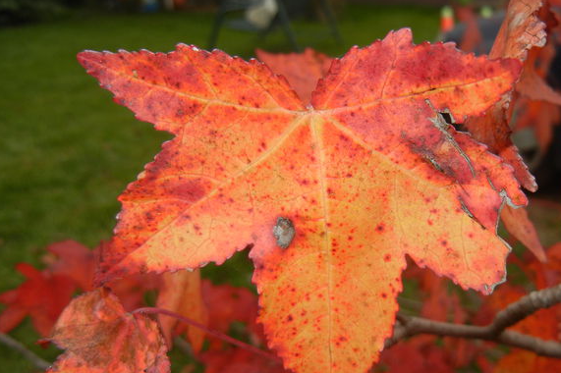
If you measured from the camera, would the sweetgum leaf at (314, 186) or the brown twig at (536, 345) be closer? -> sweetgum leaf
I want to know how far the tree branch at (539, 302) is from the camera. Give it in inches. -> 9.8
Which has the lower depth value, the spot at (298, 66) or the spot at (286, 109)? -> spot at (286, 109)
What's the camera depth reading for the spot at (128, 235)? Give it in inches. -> 8.2
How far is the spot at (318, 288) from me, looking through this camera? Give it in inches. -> 8.5
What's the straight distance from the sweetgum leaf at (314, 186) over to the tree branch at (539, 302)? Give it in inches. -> 3.2
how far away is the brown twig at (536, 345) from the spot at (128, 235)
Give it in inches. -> 6.0
